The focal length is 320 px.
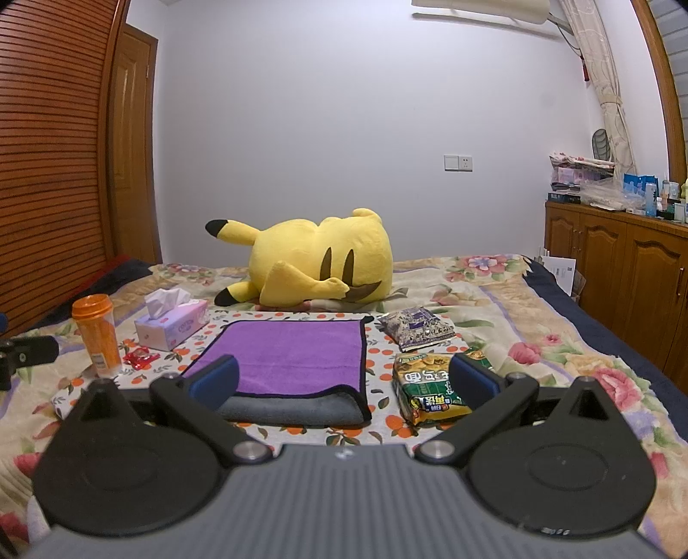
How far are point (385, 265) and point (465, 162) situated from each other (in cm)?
127.6

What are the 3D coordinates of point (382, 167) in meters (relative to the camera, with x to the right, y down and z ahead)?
(0.210, -0.669, 1.762)

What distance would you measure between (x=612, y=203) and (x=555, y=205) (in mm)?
555

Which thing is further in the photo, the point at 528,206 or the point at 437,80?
the point at 528,206

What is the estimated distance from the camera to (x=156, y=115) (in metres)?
1.75

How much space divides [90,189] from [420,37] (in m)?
1.93

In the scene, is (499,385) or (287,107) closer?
(499,385)

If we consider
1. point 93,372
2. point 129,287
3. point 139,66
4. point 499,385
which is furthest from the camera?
point 139,66

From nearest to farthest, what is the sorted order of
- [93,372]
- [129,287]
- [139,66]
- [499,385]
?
[499,385], [93,372], [129,287], [139,66]

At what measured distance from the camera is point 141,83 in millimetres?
1529

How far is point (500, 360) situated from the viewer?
19.92 inches

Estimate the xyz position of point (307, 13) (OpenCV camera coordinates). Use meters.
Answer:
(-0.247, -1.741, 1.497)

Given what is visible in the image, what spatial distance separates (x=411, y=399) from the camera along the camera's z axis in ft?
1.19

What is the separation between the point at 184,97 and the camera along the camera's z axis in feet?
5.61

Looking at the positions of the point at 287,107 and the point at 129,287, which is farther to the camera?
the point at 287,107

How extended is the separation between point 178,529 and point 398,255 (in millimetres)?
1906

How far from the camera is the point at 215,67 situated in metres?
1.64

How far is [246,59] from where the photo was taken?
1618 mm

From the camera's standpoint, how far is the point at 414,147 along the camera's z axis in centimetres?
171.0

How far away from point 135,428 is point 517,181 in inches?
81.88

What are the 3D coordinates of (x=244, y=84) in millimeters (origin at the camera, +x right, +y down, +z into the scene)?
(-648, -1262, 1671)

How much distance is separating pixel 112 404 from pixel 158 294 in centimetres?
57.6

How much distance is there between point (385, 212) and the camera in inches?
72.24
